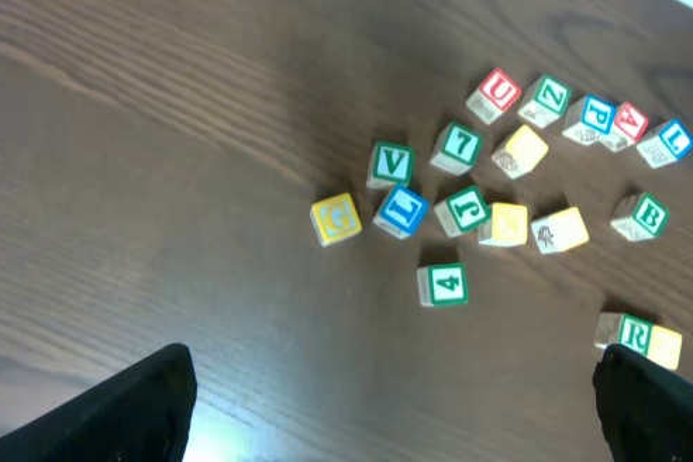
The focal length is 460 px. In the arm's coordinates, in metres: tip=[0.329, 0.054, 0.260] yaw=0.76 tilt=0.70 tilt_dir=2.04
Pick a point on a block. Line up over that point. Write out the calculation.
Block: pixel (334, 214)
Where the gripper would land: (307, 324)
Error right in the picture ~ 0.014 m
Error up in the picture ~ 0.080 m
Picture right, in the arm's axes = (cos(yaw), sin(yaw)) = (cos(0.76), sin(0.76)) = (0.725, 0.689)
Picture up, in the arm's axes = (-sin(yaw), cos(yaw)) = (-0.689, 0.725)
Move = error right * picture right + error up * picture up = 0.014 * (0.725, 0.689) + 0.080 * (-0.689, 0.725) = (-0.045, 0.068) m
Target = tip + move = (0.329, 0.054) + (-0.045, 0.068) = (0.284, 0.122) m
Distance to move = sqrt((-0.045)**2 + 0.068**2) = 0.082 m
Lined up before moving (within 0.02 m)? 0.082 >= 0.02, so no
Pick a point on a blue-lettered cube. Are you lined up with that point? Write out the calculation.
Blue-lettered cube: pixel (403, 209)
Where the gripper would land: (307, 324)
Error right in the picture ~ 0.066 m
Error up in the picture ~ 0.087 m
Picture right, in the arm's axes = (cos(yaw), sin(yaw)) = (cos(0.76), sin(0.76)) = (0.725, 0.689)
Picture up, in the arm's axes = (-sin(yaw), cos(yaw)) = (-0.689, 0.725)
Move = error right * picture right + error up * picture up = 0.066 * (0.725, 0.689) + 0.087 * (-0.689, 0.725) = (-0.012, 0.109) m
Target = tip + move = (0.329, 0.054) + (-0.012, 0.109) = (0.317, 0.163) m
Distance to move = sqrt((-0.012)**2 + 0.109**2) = 0.110 m
Lined up (within 0.02 m)? 0.110 >= 0.02, so no
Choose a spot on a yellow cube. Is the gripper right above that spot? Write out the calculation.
Yellow cube: pixel (503, 231)
Where the gripper would land: (307, 324)
Error right in the picture ~ 0.149 m
Error up in the picture ~ 0.074 m
Picture right, in the arm's axes = (cos(yaw), sin(yaw)) = (cos(0.76), sin(0.76)) = (0.725, 0.689)
Picture up, in the arm's axes = (-sin(yaw), cos(yaw)) = (-0.689, 0.725)
Move = error right * picture right + error up * picture up = 0.149 * (0.725, 0.689) + 0.074 * (-0.689, 0.725) = (0.057, 0.156) m
Target = tip + move = (0.329, 0.054) + (0.057, 0.156) = (0.386, 0.210) m
Distance to move = sqrt(0.057**2 + 0.156**2) = 0.166 m
Lined up (within 0.02 m)? 0.166 >= 0.02, so no
